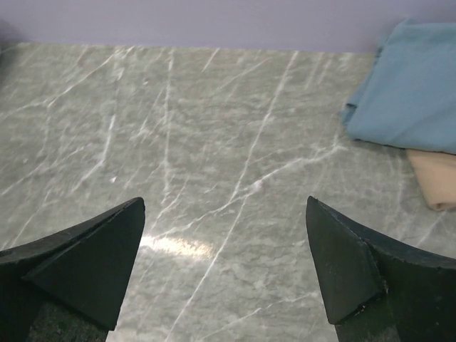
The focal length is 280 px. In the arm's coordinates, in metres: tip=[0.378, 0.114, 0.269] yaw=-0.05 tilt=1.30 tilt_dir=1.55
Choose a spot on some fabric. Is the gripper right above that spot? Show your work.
Fabric: pixel (402, 107)
Spot straight below the gripper: (254, 259)
Error right in the picture ~ 0.213 m
Error up in the picture ~ 0.191 m
Picture right, in the arm's axes = (cos(yaw), sin(yaw)) = (cos(-0.05), sin(-0.05)) = (0.999, -0.050)
Picture up, in the arm's axes = (-sin(yaw), cos(yaw)) = (0.050, 0.999)
Move = error right * picture right + error up * picture up = 0.213 * (0.999, -0.050) + 0.191 * (0.050, 0.999) = (0.222, 0.180) m
New position = tip + move = (0.378, 0.114) + (0.222, 0.180) = (0.600, 0.294) m
Length of the move = sqrt(0.222**2 + 0.180**2) = 0.286 m
Lined up (within 0.02 m)? 0.286 >= 0.02, so no
